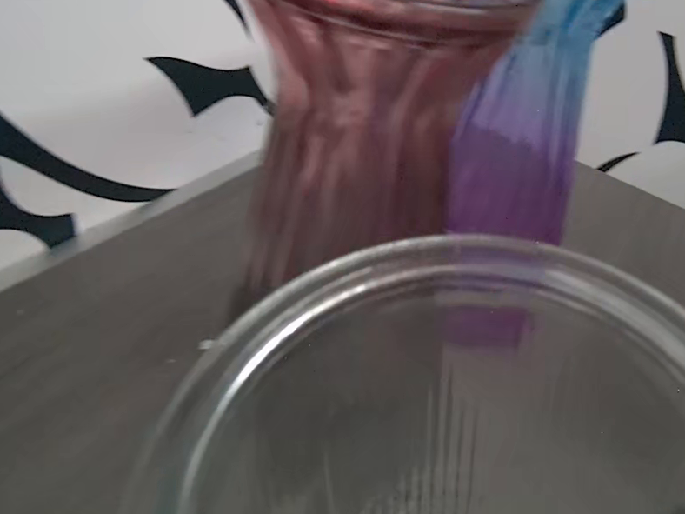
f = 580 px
**Question:** Guess how far pixel (x=673, y=152) is from the lens. (Unit: m) Reply in plain English.
**Answer:** Close to 0.560 m.

**Question:** Nearer to camera: pixel (x=216, y=48), or pixel (x=318, y=184)? Reply in plain English.
**Answer:** That would be pixel (x=318, y=184).

**Question:** Find the distance between pixel (x=349, y=13) and the camera. (Unit: m) Reply in plain English.
**Answer:** Estimated at 0.144 m.

**Question:** I'm trying to figure out if pixel (x=209, y=41) or pixel (x=402, y=187) is closer to the camera. Which? Reply in plain English.
**Answer:** The closer one is pixel (x=402, y=187).

**Question:** So how far away from us is pixel (x=430, y=75) in this picture? (Unit: m) Reply in plain English.
**Answer:** Roughly 0.158 m.

**Question:** Pixel (x=430, y=75) from pixel (x=209, y=41), distance? (Unit: m) Reply in plain English.
**Answer:** Around 0.336 m.

